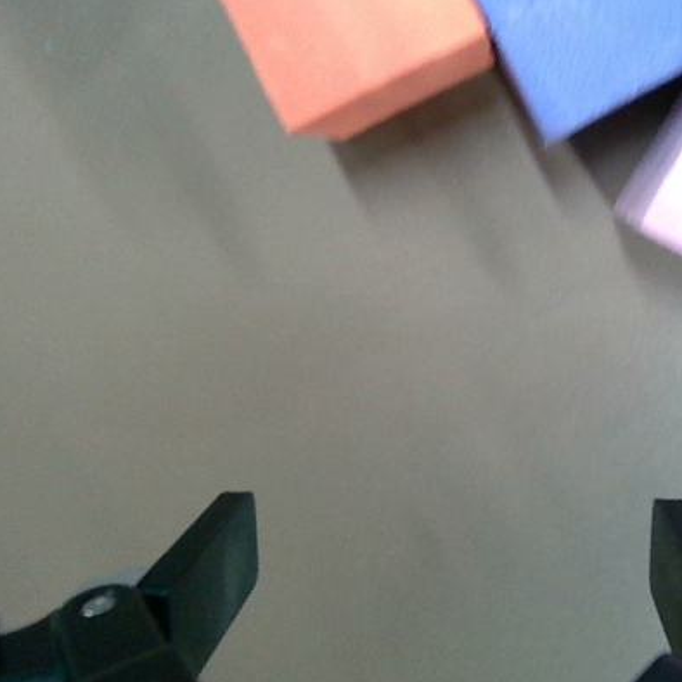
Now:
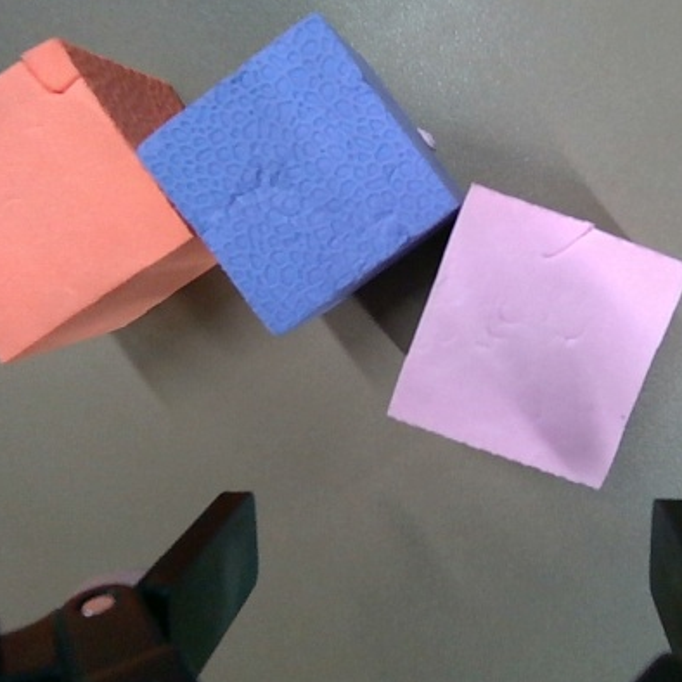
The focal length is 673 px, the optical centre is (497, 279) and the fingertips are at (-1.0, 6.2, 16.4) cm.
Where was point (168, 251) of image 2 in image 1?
[461, 43]
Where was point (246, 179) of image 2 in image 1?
out of view
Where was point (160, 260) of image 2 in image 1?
[452, 50]
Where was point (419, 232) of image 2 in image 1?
out of view
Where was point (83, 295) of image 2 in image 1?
[377, 74]
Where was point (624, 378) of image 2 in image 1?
out of view
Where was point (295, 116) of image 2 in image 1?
out of view
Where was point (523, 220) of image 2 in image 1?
out of view
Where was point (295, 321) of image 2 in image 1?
[571, 123]
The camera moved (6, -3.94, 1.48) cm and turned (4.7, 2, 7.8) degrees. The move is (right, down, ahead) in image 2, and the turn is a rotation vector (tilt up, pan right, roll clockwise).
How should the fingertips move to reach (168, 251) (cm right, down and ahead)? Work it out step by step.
Match in image 1: (461, 43)
Lens distortion: small
With the camera's turn undone = (461, 43) rotated by (-4.7, -2, -7.8) degrees = (411, 111)
Shift in x = 411 - 168 = 243 px
Pixels from centre = 411 - 497 = -86 px
Depth = (focal length × move right - pixels from centre × move ahead) / shift = (673 × 6 - (-86) × 1.48) / 243 = (4038 - (-127.28)) / 243 = 4165.28 / 243 = 17.1 cm
Right of the camera = (x - centre x) × depth / focal length = (168 - 497) × 17.1 / 673 = -8.4 cm
Down from the camera = (y - centre y) × depth / focal length = (251 - 279) × 17.1 / 673 = -0.7 cm
Offset = (right, down, depth) - fingertips = (-8.4, -0.7, 17.1) - (-1.0, 6.2, 16.4) = (-7.4, -6.9, 0.7) cm
Would closing now pinch that exact spot? no
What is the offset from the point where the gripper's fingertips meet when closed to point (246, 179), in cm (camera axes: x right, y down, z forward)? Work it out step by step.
Match in image 1: out of view, so can't triangulate
Depth by eye ≈ 16.6 cm
Right of the camera = (x - centre x) × depth / focal length = (246 - 497) × 16.6 / 673 = -6.2 cm
Down from the camera = (y - centre y) × depth / focal length = (179 - 279) × 16.6 / 673 = -2.5 cm
Offset = (right, down, depth) - fingertips = (-6.2, -2.5, 16.6) - (-1.0, 6.2, 16.4) = (-5.2, -8.7, 0.2) cm
Would closing now pinch that exact spot? no
